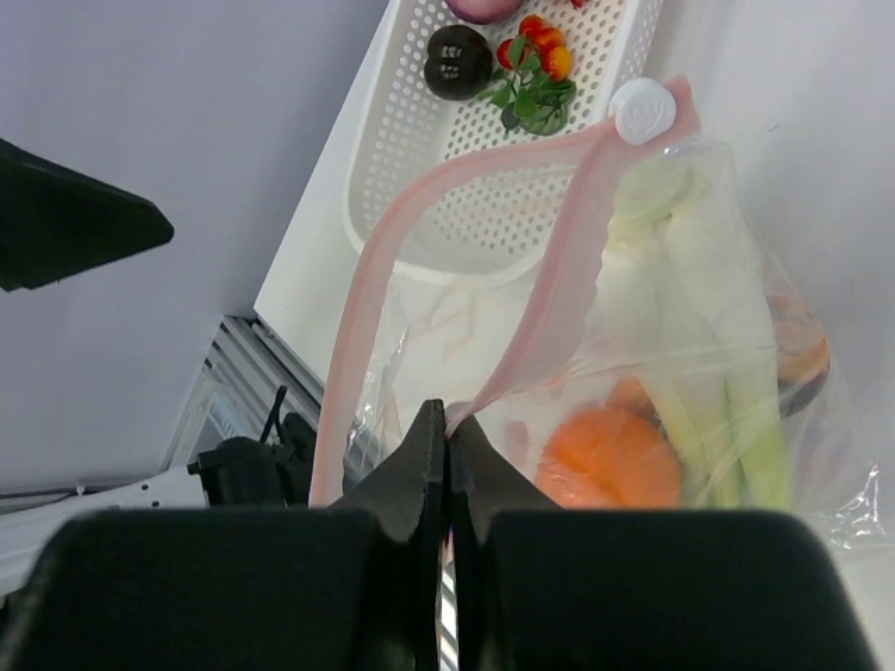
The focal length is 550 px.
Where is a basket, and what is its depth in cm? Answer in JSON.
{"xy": [485, 231], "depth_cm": 50.5}
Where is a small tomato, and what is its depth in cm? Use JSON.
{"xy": [557, 62], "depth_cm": 45.8}
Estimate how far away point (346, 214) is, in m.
0.501
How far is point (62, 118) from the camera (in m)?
0.527
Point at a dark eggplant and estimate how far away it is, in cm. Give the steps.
Location: (457, 69)
Edge pixels: (427, 62), (492, 62)
Size in the image = 492 - 427 = 65 px
Real size ≈ 6.0 cm
Distance from the camera = focal length × real size / size in the image = 550 × 6.0 / 65 = 50.8 cm
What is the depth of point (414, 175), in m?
0.545
